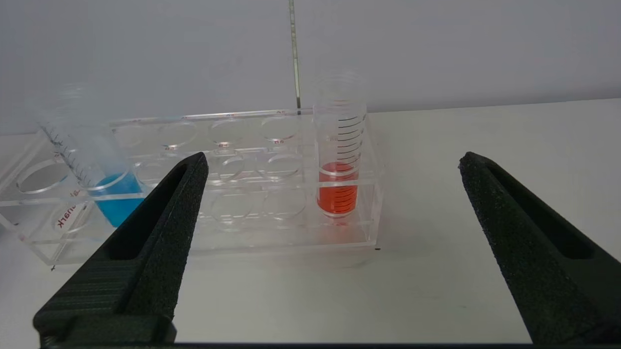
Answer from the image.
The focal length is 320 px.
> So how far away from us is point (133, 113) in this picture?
Close to 36.0 cm.
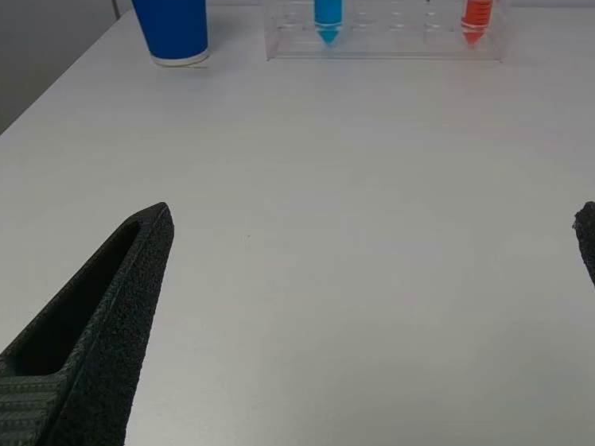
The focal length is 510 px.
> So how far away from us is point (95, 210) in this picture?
Close to 35.2 cm.
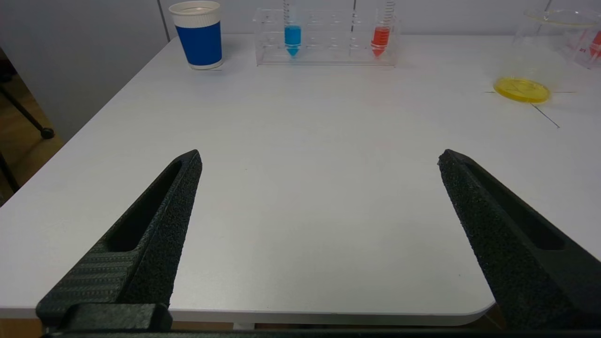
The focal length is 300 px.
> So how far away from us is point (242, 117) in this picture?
Close to 40.0 cm.
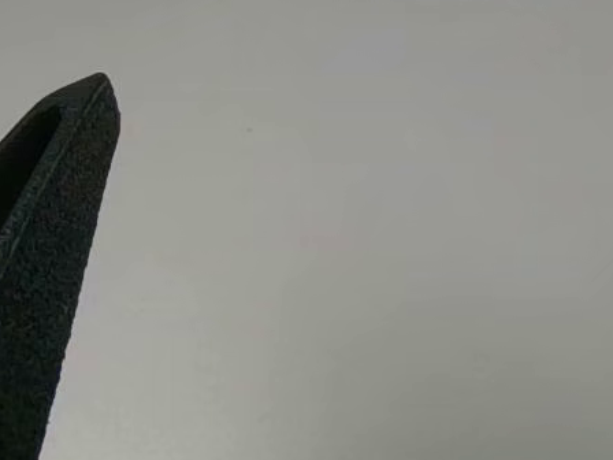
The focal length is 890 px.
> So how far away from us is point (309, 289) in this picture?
Close to 27.3 cm.
